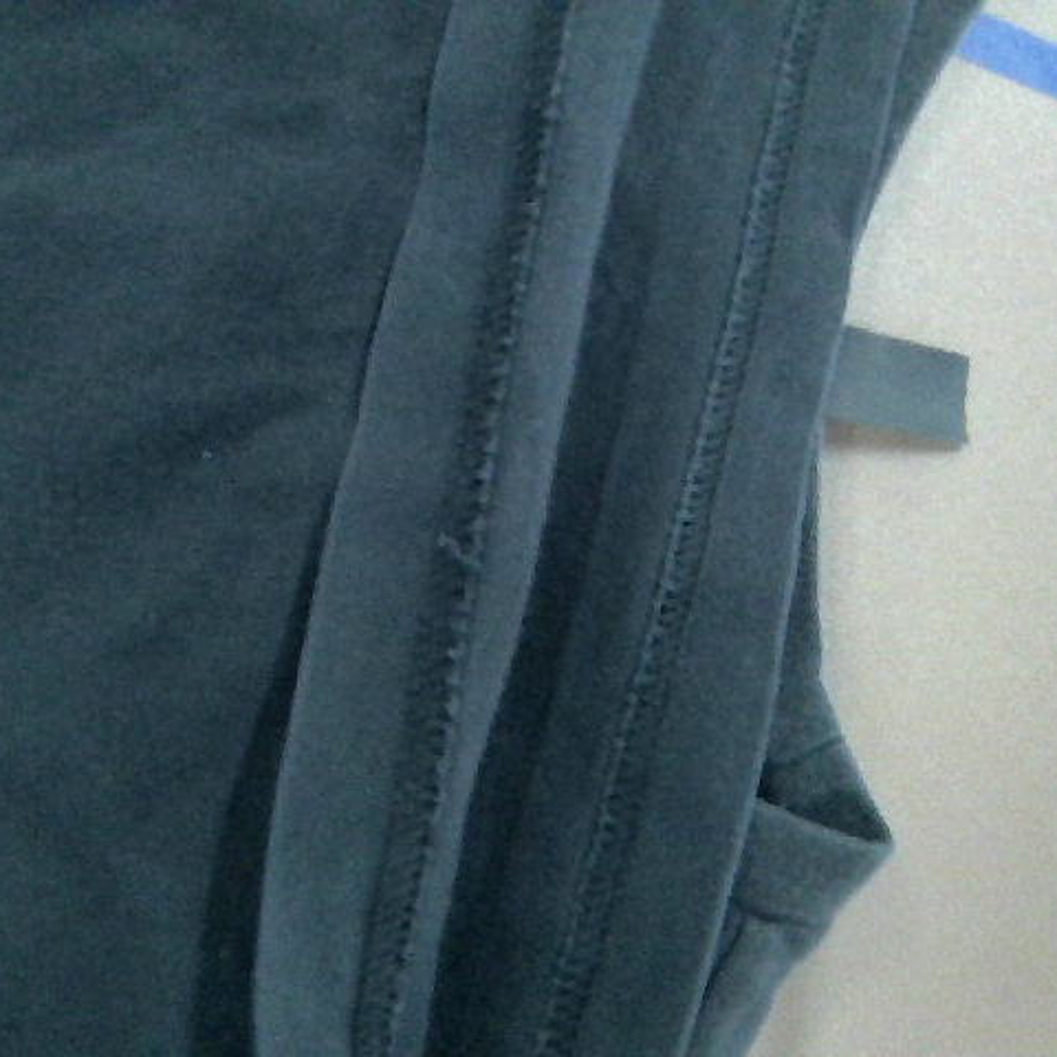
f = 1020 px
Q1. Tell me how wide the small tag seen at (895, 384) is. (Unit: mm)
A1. 15 millimetres

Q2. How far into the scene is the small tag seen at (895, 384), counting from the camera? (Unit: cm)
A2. 17.2 centimetres

